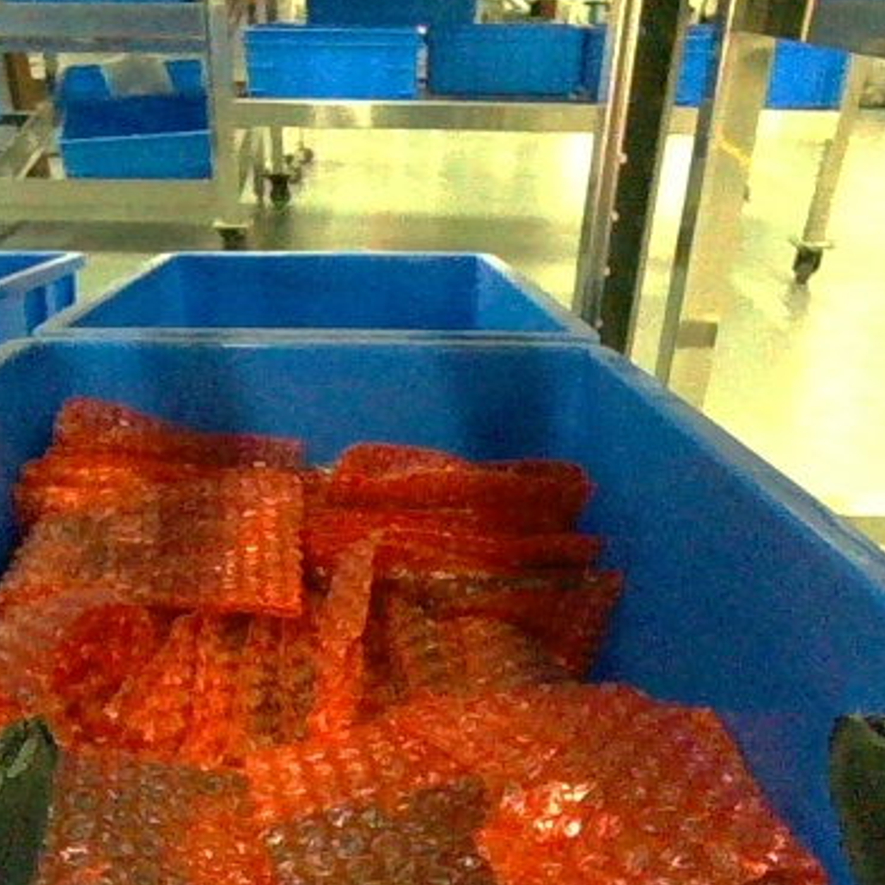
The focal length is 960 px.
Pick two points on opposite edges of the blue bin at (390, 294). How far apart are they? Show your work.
Actual size ≈ 35.1 cm
Edge pixels: (104, 292), (549, 296)
Apparent size = √((549 − 104)² + (296 − 292)²) = 445 px
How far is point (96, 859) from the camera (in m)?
0.26
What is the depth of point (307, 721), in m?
0.34
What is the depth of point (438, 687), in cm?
40.4
